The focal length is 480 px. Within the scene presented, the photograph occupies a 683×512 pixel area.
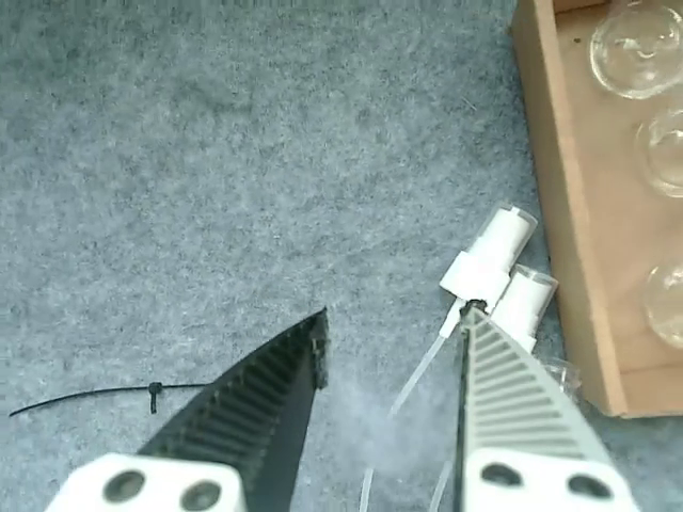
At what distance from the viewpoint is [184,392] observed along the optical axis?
225mm

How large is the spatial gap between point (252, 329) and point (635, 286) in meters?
0.161

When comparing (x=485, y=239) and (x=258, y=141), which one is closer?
(x=485, y=239)

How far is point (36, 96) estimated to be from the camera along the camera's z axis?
0.228 meters

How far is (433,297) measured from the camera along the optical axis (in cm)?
20.6

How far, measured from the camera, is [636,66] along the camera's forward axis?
189 mm

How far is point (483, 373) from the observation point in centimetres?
10.3

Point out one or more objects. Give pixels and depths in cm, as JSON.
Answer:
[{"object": "cardboard box", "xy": [544, 160], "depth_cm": 18.0}]

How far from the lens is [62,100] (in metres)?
0.226

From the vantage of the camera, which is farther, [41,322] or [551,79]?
[41,322]

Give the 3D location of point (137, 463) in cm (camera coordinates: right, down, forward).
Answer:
(-3.2, 3.3, 7.7)

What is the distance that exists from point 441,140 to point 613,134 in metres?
0.067

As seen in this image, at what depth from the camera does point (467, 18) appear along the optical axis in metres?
0.199

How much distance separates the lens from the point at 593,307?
15.7cm

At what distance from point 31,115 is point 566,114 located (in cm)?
23.2

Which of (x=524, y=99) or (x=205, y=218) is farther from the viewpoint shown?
(x=205, y=218)

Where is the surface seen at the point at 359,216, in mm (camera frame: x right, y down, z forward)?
(8, -17, 209)

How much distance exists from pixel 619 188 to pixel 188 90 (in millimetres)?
187
